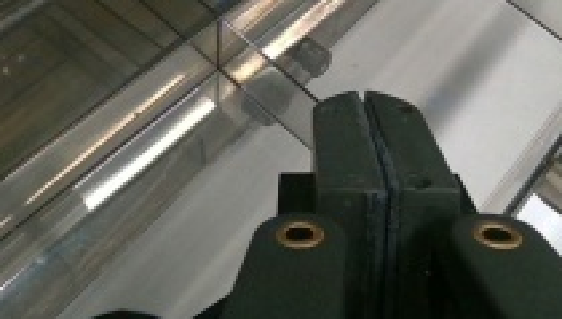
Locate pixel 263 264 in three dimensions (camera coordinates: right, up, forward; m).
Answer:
(-0.002, -0.012, 0.068)

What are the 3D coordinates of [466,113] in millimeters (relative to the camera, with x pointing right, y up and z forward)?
(70, 17, 214)

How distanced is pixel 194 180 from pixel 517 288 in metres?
0.146

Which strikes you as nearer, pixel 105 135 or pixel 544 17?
pixel 105 135

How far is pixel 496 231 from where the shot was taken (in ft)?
0.240

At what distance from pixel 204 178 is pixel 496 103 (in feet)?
0.371

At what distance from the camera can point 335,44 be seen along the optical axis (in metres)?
0.225

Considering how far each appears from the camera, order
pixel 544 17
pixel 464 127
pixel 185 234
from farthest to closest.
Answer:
pixel 544 17 → pixel 464 127 → pixel 185 234

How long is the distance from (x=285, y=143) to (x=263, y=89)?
2.3 cm

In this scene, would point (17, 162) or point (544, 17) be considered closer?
point (17, 162)

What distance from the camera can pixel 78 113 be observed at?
20.7 cm

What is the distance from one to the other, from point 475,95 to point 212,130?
0.328 ft

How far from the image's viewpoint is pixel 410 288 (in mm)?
82

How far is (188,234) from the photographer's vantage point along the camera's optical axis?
18.9 centimetres

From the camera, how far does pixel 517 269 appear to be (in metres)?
0.065

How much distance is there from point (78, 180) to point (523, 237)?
0.157 meters

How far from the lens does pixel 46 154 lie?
0.654 feet

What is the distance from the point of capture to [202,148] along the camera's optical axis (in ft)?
0.665

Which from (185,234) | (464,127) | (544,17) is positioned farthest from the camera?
(544,17)

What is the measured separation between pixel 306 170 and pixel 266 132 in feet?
0.065

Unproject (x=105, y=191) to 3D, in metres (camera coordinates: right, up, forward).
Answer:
(-0.057, -0.010, 0.194)

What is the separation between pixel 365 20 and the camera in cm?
23.2
